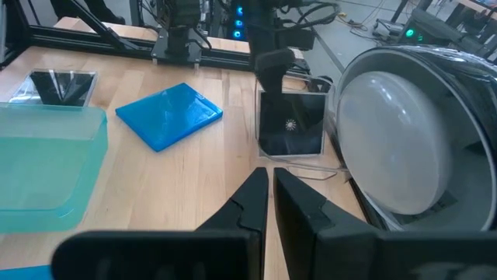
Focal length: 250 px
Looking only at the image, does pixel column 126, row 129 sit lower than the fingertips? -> No.
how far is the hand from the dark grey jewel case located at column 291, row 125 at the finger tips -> Around 0.373 m to the dark grey jewel case located at column 291, row 125.
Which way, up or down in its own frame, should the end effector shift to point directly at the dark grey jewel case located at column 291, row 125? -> For pointing at the dark grey jewel case located at column 291, row 125, the required vertical shift in the tool frame is down.
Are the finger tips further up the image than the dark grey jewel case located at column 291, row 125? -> No.
